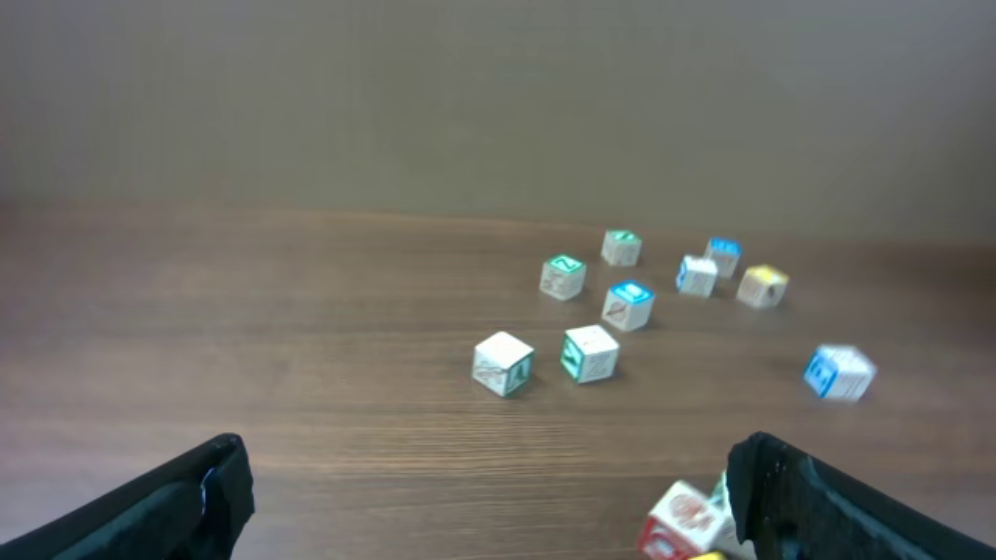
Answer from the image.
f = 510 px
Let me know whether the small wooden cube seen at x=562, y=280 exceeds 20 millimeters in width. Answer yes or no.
yes
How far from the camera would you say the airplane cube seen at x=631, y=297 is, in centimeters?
I'd estimate 43.4 centimeters.
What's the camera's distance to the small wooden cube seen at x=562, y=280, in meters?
0.467 meters, roughly.
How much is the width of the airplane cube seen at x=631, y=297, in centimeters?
About 4.0 centimeters.
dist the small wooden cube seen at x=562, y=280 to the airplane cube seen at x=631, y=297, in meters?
0.066 meters
